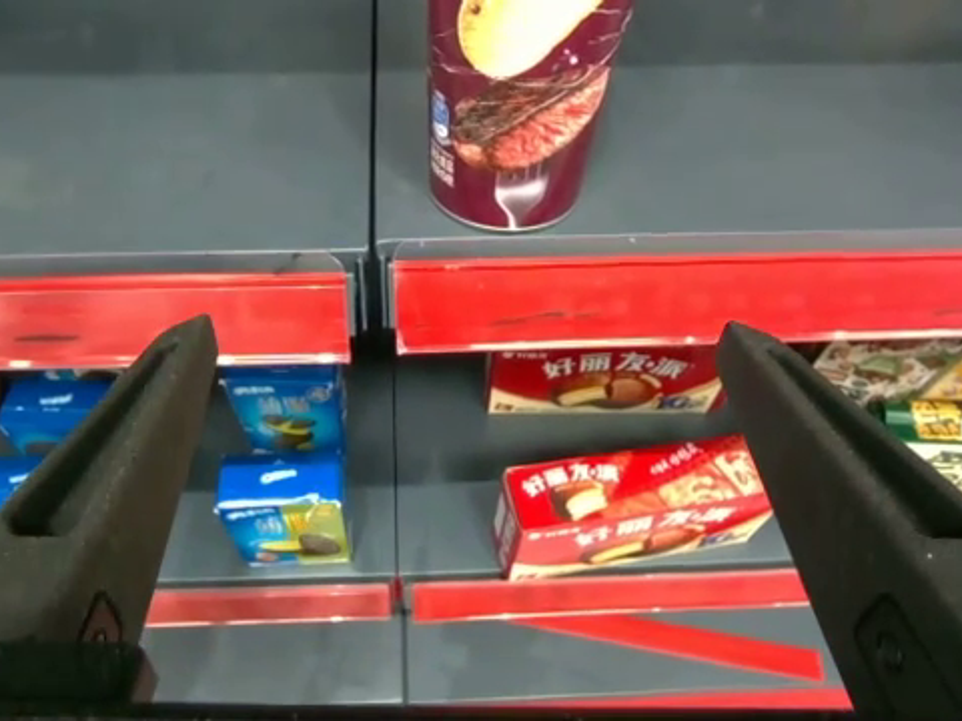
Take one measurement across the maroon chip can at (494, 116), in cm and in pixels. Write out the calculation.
Actual size ≈ 5.9 cm
Endpoints: (431, 116), (598, 116)
Size in the image = 598 - 431 = 167 px
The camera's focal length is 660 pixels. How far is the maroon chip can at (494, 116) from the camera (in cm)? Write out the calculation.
Depth = focal length * actual size / size in the image = 660 * 5.9 / 167 = 23.3 cm
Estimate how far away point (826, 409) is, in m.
0.098
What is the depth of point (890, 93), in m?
0.315
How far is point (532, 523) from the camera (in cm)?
49.2
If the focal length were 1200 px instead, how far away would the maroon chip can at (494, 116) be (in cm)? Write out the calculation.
Depth = focal length * actual size / size in the image = 1200 * 5.9 / 167 = 42.4 cm
